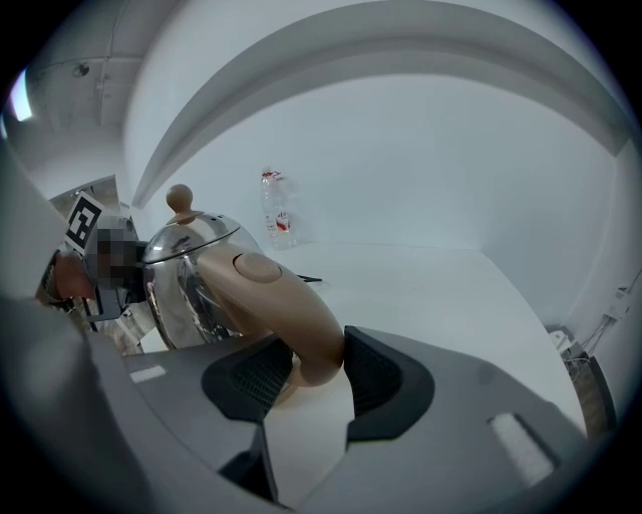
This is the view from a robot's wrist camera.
viewer distance to the beige handle at [285, 307] (inches) ... 2.8
camera range to the spot at pixel [313, 252] (inches) ... 20.9
nearer to lens (the spot at pixel [398, 342] / the spot at pixel [380, 322]) ... spot at pixel [398, 342]
